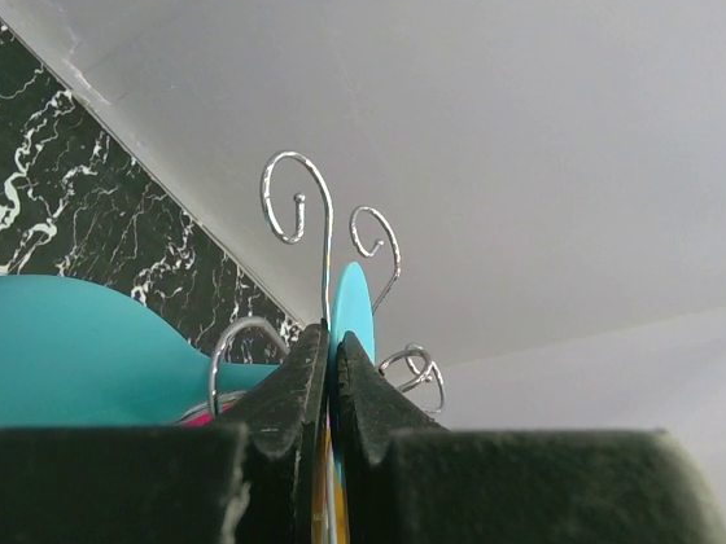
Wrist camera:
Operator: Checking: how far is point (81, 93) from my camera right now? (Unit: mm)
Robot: 592 mm.
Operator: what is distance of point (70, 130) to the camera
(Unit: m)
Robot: 0.559 m.
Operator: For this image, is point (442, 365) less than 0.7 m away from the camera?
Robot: No.
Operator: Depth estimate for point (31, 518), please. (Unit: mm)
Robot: 29 mm.
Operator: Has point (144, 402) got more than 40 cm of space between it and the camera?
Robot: No.
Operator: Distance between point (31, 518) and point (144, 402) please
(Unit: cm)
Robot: 14.0 cm.
